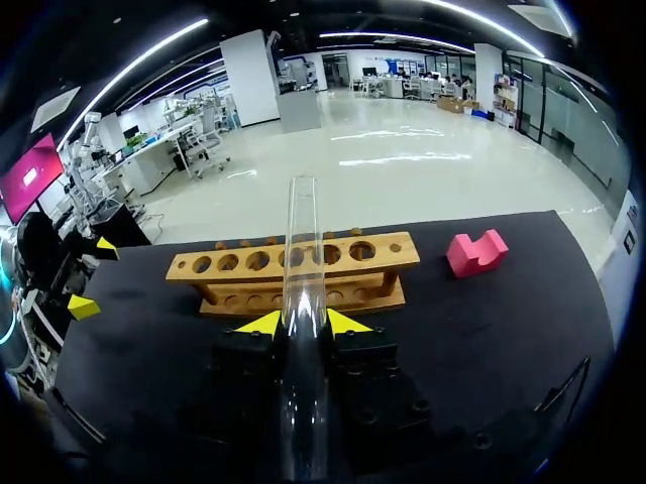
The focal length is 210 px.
**Question:** Quick one: depth of the wooden rack at (231, 264)?
**Answer:** 0.19 m

**Question:** Quick one: depth of the surface at (348, 81)?
**Answer:** 5.19 m

**Question:** Quick one: depth of the surface at (391, 119)?
**Answer:** 3.39 m

**Question:** Quick one: depth of the surface at (206, 244)?
**Answer:** 0.33 m

**Question:** Quick one: depth of the surface at (164, 111)?
**Answer:** 3.13 m

**Question:** Quick one: depth of the surface at (291, 146)?
**Answer:** 2.88 m

**Question:** Tell me if the surface at (383, 173) is beyond 3.5 m from the camera. Return a boolean.
**Answer:** false

